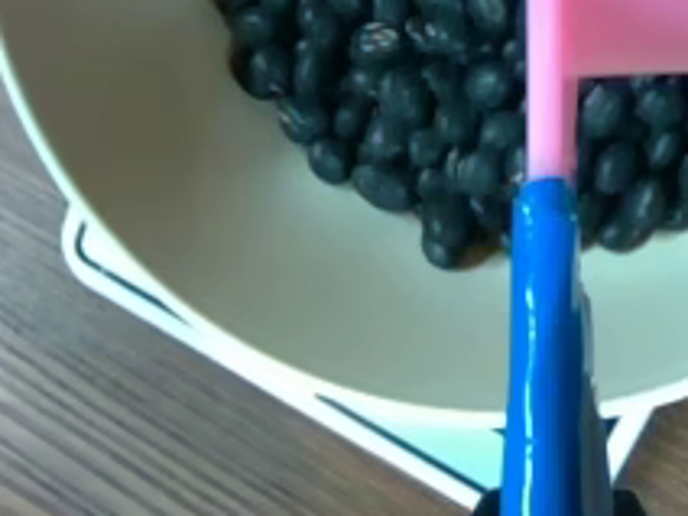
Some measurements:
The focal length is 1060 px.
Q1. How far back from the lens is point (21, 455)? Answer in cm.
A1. 33 cm

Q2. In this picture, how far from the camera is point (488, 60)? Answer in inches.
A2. 8 in

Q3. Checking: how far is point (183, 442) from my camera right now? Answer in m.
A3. 0.31 m

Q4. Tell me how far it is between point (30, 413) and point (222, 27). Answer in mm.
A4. 153 mm

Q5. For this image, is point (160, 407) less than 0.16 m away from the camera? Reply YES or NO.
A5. NO

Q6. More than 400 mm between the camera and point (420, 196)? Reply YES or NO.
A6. NO

